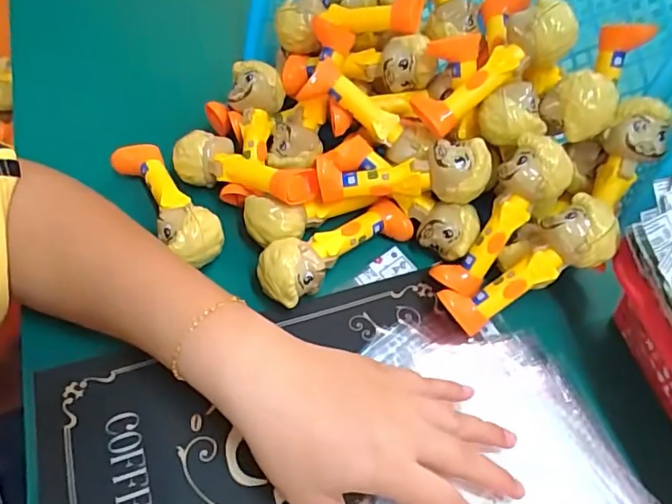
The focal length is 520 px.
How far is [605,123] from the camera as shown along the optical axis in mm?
359

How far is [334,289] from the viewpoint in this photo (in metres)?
0.387

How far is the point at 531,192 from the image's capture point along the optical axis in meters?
0.361

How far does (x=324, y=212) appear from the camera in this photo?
404 millimetres

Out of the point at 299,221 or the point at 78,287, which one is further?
the point at 299,221

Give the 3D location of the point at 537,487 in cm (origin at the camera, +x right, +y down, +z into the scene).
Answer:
(11.9, 13.9, 30.8)

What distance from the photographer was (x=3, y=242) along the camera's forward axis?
28.8cm

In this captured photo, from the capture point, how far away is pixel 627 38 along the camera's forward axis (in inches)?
14.70

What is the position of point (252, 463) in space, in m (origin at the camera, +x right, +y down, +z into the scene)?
(-0.051, 0.129, 0.315)

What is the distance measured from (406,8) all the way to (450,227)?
0.177m

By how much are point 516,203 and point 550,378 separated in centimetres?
12.2

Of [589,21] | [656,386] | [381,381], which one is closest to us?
[381,381]

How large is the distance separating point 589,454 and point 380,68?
316mm

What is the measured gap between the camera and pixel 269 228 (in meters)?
0.374

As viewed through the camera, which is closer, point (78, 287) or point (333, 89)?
point (78, 287)

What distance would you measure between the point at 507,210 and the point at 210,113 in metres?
0.262

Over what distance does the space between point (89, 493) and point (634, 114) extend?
1.395ft

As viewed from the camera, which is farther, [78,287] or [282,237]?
[282,237]

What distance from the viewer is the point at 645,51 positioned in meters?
0.395

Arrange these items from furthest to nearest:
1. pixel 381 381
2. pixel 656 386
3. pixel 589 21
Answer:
pixel 589 21
pixel 656 386
pixel 381 381

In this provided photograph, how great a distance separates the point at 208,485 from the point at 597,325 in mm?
301

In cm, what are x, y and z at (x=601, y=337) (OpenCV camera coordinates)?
(20.0, 6.5, 39.3)

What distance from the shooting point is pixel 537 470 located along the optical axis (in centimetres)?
31.3
